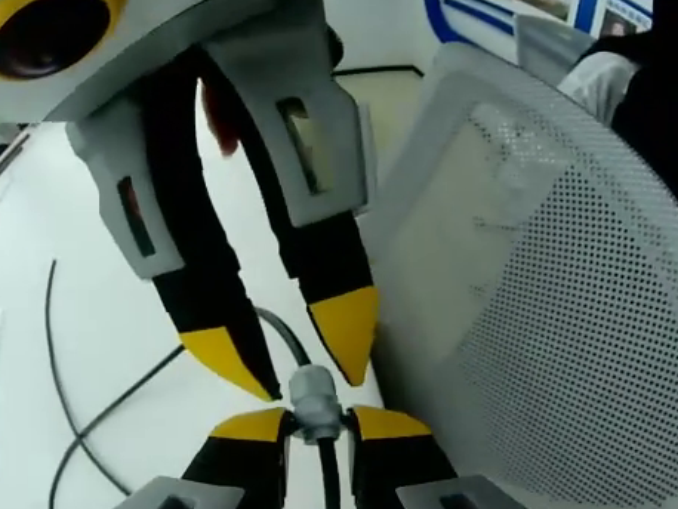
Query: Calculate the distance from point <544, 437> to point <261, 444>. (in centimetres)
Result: approx 17.0cm
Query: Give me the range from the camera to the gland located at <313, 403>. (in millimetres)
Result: Somewhere near 106mm.
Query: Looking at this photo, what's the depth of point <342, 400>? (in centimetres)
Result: About 24.9cm.
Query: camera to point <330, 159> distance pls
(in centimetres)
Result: It's about 7.3cm away.
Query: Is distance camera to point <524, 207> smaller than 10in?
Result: yes
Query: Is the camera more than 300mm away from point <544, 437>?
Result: no
